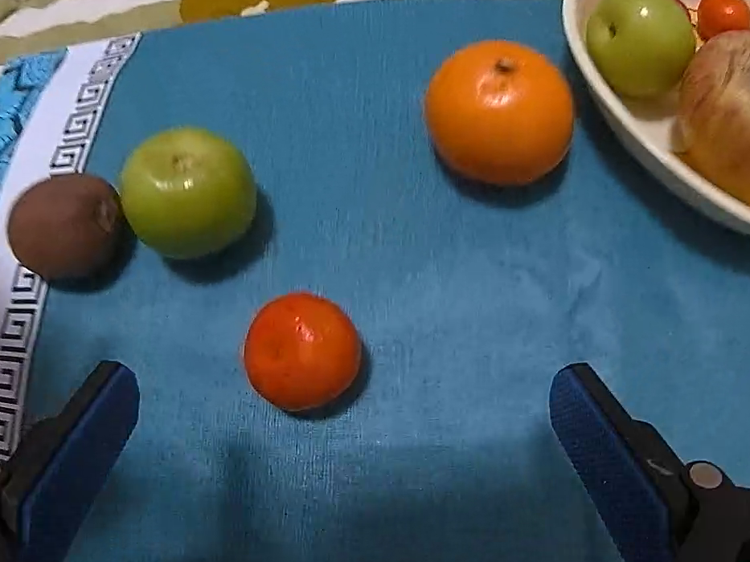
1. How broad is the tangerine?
38 millimeters
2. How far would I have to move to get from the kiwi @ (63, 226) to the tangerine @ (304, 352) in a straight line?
117 millimeters
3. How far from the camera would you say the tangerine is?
145 millimeters
